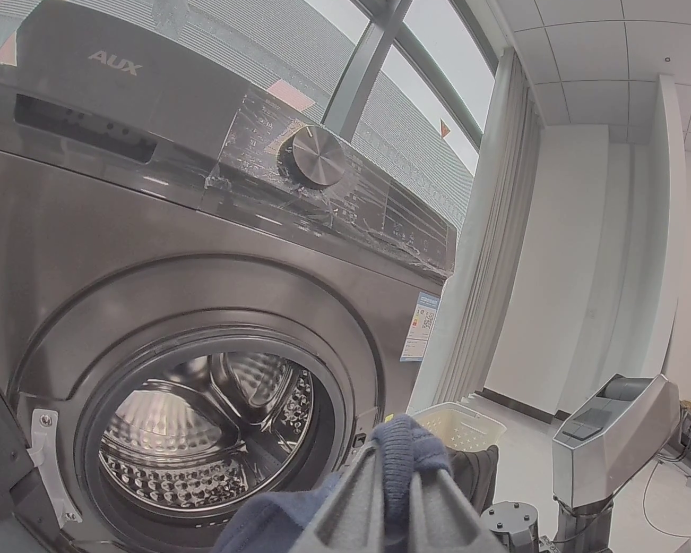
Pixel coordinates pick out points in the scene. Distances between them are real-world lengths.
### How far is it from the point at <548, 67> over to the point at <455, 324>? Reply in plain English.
Straight-line distance, the point at <548, 67> to the point at <455, 324>: 90.2 inches.

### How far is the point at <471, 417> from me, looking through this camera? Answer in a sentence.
From the lens, the point at <471, 417> is about 34.9 inches away.

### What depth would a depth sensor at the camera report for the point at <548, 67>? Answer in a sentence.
The camera sees the point at <548, 67> at a depth of 62.5 inches.

